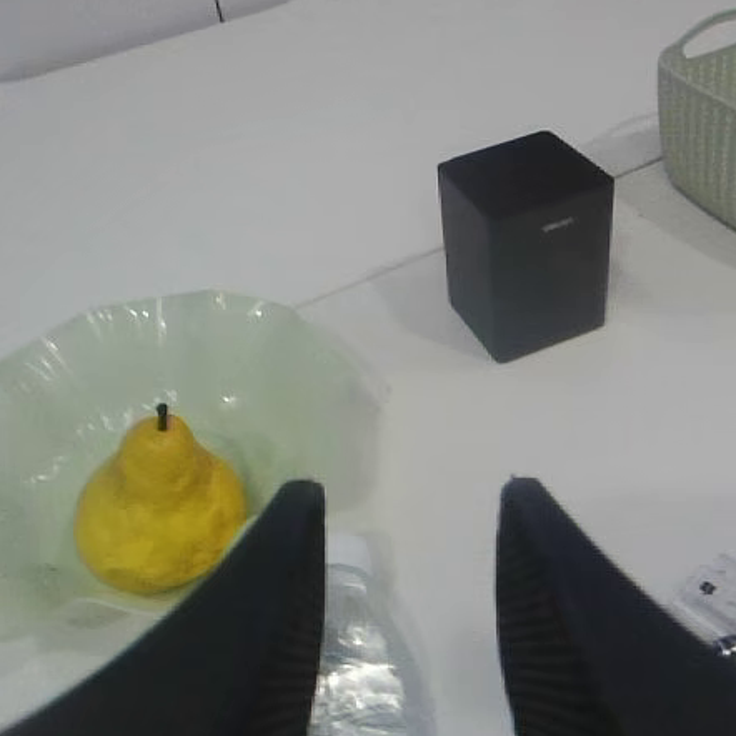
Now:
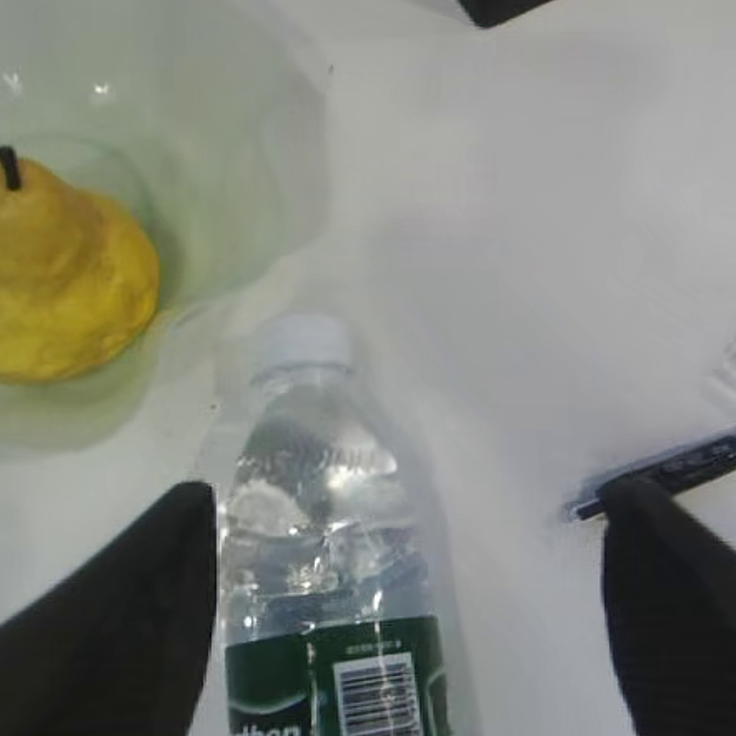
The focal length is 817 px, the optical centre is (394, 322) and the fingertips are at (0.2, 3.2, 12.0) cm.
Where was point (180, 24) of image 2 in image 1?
[288, 352]
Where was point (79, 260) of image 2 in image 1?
[192, 485]
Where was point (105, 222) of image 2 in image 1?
[213, 465]
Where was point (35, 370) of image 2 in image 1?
[144, 570]
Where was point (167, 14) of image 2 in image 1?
[280, 347]
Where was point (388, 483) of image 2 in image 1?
[392, 677]
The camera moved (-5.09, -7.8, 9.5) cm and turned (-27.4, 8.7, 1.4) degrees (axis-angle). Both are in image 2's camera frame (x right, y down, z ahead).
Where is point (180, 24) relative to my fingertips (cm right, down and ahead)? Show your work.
In image 1: (288, 352)
Lens distortion: small
With the camera's turn undone = (288, 352) rotated by (27.4, -8.7, -1.4) degrees = (133, -66)
Shift in y = -66 - 24 = -90 px
Pixels from centre = -66 - 322 = -388 px
Depth = (focal length · move down - pixels from centre · move ahead) / shift = (817 · (-7.8) - (-388) · 9.5) / (-90) = (-6372.6 - (-3686)) / (-90) = -2686.6 / (-90) = 29.9 cm
Right of the camera = (x - centre x) · depth / focal length = (180 - 394) · 29.9 / 817 = -7.8 cm
Down from the camera = (y - centre y) · depth / focal length = (24 - 322) · 29.9 / 817 = -10.9 cm
From the fingertips = (right, down, depth) - fingertips = (-7.8, -10.9, 29.9) - (0.2, 3.2, 12.0) = (-8.0, -14.1, 17.9) cm
Between the fingers? no
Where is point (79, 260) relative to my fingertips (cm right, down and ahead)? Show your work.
In image 1: (192, 485)
Lens distortion: small
With the camera's turn undone = (192, 485) rotated by (27.4, -8.7, -1.4) degrees = (46, 90)
Shift in y = 90 - 260 = -170 px
Pixels from centre = 90 - 322 = -232 px
Depth = (focal length · move down - pixels from centre · move ahead) / shift = (817 · (-7.8) - (-232) · 9.5) / (-170) = (-6372.6 - (-2204)) / (-170) = -4168.6 / (-170) = 24.5 cm
Right of the camera = (x - centre x) · depth / focal length = (79 - 394) · 24.5 / 817 = -9.4 cm
Down from the camera = (y - centre y) · depth / focal length = (260 - 322) · 24.5 / 817 = -1.9 cm
From the fingertips = (right, down, depth) - fingertips = (-9.4, -1.9, 24.5) - (0.2, 3.2, 12.0) = (-9.6, -5.1, 12.5) cm
Between the fingers? no
